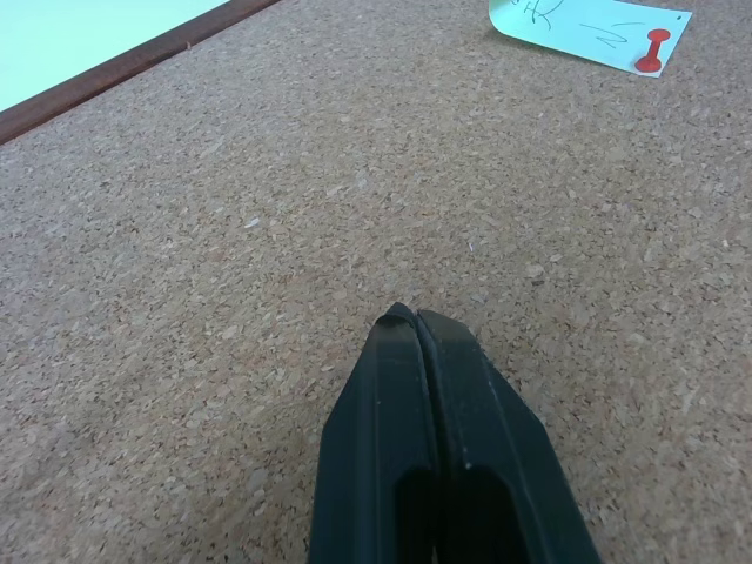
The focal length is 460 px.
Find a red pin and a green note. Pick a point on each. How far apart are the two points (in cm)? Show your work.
Red pin: at (653, 49), depth ≈ 17.1 cm
Green note: at (589, 26), depth ≈ 18.5 cm
Gap across the image ≈ 2.4 cm
Depth gap = 18.5 − 17.1 = 1.4 cm
Distance = √(gap across the image² + depth gap²) = √(2.4² + 1.4²) = 2.8 cm
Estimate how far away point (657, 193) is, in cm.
12.8
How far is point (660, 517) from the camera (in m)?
0.081
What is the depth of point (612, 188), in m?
0.130
